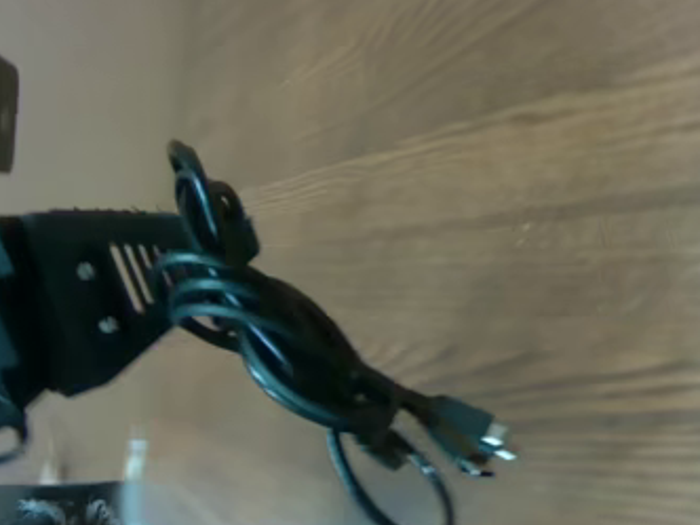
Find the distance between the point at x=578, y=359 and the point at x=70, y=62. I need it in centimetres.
87.5
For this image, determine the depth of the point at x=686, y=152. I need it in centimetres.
34.3
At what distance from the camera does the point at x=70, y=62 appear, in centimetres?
101.3
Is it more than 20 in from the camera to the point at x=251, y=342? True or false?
False
